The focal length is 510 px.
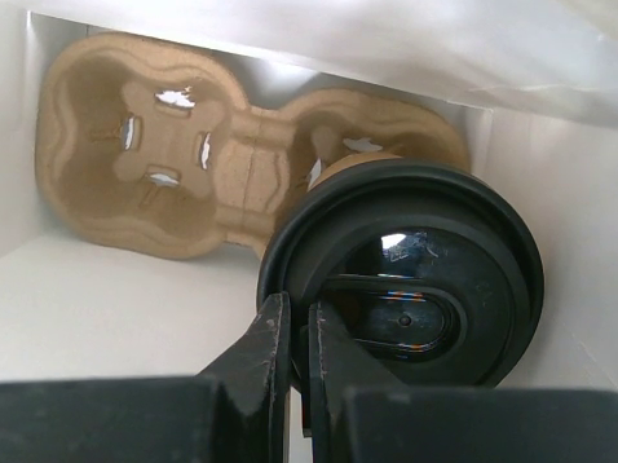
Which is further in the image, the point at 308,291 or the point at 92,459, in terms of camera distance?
the point at 308,291

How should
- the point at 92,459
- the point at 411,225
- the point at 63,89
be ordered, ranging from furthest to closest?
the point at 63,89 > the point at 411,225 > the point at 92,459

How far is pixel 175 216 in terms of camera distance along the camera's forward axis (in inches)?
10.99

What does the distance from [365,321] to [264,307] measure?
3.5 centimetres

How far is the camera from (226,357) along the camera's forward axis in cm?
9.3

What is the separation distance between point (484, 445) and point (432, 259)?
0.364 feet

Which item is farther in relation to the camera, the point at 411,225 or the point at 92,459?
the point at 411,225

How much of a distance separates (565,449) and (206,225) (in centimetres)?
25.7

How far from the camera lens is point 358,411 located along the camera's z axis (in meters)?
0.036

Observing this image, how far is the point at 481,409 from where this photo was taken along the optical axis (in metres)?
0.032

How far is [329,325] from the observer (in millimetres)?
113

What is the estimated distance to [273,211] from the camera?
0.881 feet

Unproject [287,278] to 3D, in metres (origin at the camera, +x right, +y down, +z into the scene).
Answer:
(-0.006, 0.014, 0.149)

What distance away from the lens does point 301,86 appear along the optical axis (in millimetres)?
277

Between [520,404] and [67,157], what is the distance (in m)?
0.274

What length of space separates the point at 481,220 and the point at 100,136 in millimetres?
212

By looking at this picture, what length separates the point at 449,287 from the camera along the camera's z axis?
0.465 feet

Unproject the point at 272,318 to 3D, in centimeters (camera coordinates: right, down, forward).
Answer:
(-0.9, 2.0, 11.8)

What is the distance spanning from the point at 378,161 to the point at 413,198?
15 millimetres

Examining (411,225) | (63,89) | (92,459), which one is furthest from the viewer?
(63,89)

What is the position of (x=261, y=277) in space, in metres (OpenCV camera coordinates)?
(-0.014, 0.014, 0.153)

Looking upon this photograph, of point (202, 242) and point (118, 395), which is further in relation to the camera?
point (202, 242)

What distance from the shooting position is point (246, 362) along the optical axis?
0.090 m
